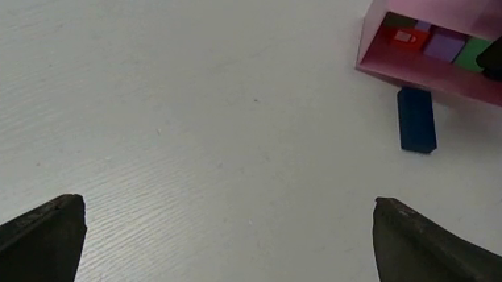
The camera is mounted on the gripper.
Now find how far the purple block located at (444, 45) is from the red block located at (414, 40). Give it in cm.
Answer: roughly 3.3 cm
